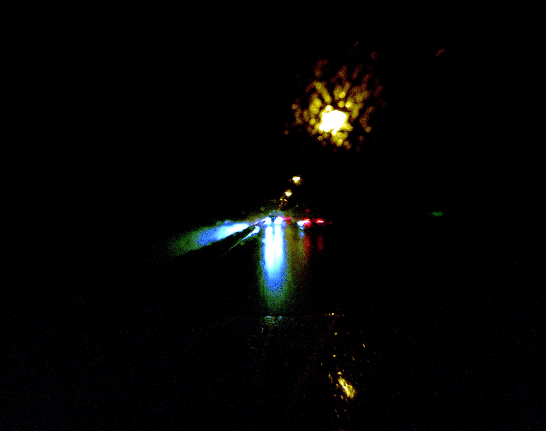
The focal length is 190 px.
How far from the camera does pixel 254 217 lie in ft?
105

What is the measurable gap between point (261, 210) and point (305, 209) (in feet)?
36.5

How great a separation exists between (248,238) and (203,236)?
19.6 feet

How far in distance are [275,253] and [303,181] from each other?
41.9ft

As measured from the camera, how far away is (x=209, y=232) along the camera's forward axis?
10091mm

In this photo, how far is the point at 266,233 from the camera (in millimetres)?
18597

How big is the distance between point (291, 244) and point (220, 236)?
4378 millimetres

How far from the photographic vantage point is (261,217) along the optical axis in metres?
46.3

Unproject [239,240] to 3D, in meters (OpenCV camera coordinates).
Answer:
(-2.21, 1.47, 12.30)

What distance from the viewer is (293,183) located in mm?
20915

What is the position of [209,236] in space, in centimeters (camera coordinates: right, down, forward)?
(-335, 100, 997)

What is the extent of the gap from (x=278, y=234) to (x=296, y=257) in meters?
9.13

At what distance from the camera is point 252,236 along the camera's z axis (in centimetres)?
1581

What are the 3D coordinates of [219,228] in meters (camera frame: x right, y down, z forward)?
(-3.29, 0.68, 11.48)

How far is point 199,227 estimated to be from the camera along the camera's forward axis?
8.80m

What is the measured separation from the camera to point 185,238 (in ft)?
24.2

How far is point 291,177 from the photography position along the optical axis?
1741 cm
